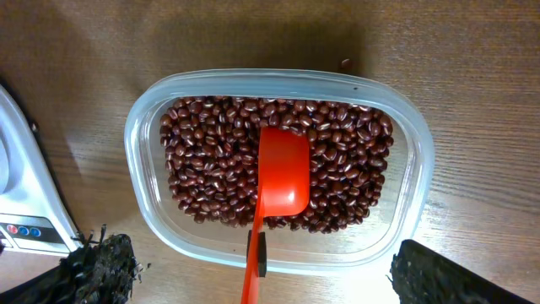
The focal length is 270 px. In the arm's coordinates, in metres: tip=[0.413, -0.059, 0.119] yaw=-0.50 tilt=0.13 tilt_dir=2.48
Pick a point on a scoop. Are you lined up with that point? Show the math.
Scoop: at (283, 147)
Going straight down, the gripper lands at: (282, 171)
Gap right in the image ≈ 0.000 m
Gap up in the image ≈ 0.011 m
Image right, in the arm's axes = (cos(yaw), sin(yaw)) = (cos(-0.50), sin(-0.50)) = (0.878, -0.479)
Image up, in the arm's axes = (-sin(yaw), cos(yaw)) = (0.479, 0.878)
Move = gap right · image right + gap up · image up = 0.000 · (0.878, -0.479) + 0.011 · (0.479, 0.878) = (0.005, 0.010) m
Target = tip + move = (0.413, -0.059) + (0.005, 0.010) = (0.418, -0.049) m
Distance to move = √(0.005² + 0.010²) = 0.011 m
Lined up (within 0.02 m)? 0.011 < 0.02, so yes
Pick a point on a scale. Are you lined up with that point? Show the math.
Scale: at (38, 230)
Going straight down, the gripper lands at: (282, 171)
Gap right in the image ≈ -0.252 m
Gap up in the image ≈ -0.116 m
Image right, in the arm's axes = (cos(yaw), sin(yaw)) = (cos(-0.50), sin(-0.50)) = (0.878, -0.479)
Image up, in the arm's axes = (-sin(yaw), cos(yaw)) = (0.479, 0.878)
Move = gap right · image right + gap up · image up = -0.252 · (0.878, -0.479) + (-0.116) · (0.479, 0.878) = (-0.277, 0.019) m
Target = tip + move = (0.413, -0.059) + (-0.277, 0.019) = (0.136, -0.040) m
Distance to move = √((-0.277)² + 0.019²) = 0.278 m
Lined up (within 0.02 m)? 0.278 ≥ 0.02, so no
